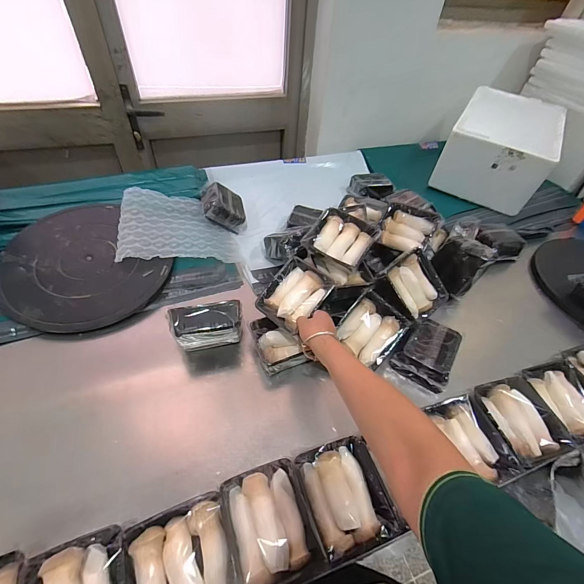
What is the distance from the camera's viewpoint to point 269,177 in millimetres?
1179

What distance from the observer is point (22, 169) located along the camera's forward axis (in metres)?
1.112

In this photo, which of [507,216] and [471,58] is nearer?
[507,216]

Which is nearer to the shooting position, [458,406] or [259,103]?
[458,406]

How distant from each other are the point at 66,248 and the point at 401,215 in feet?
2.835

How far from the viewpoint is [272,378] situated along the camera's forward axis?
2.208 feet

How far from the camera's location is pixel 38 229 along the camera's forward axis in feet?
2.673

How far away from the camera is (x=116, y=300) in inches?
29.46

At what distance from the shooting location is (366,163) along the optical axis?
4.299ft

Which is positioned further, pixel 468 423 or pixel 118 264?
pixel 118 264

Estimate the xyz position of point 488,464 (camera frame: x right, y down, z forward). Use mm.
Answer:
(337, 295, 548)

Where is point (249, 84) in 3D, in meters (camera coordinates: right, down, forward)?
(-0.159, -0.780, 1.204)

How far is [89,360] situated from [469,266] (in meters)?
0.880

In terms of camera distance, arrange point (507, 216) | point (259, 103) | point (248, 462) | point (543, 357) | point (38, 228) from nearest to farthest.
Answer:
1. point (248, 462)
2. point (543, 357)
3. point (38, 228)
4. point (507, 216)
5. point (259, 103)

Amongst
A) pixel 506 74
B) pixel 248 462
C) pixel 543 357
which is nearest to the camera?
pixel 248 462

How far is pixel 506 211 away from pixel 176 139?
4.080 ft

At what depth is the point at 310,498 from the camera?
496mm

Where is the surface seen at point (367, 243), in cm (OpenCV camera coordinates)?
(17.4, -11.2, 73.2)

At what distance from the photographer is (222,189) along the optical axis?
3.119 ft

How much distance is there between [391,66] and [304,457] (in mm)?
1329

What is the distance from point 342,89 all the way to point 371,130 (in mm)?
215

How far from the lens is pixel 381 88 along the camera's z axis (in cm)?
122.5

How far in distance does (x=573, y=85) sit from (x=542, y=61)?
0.551 ft
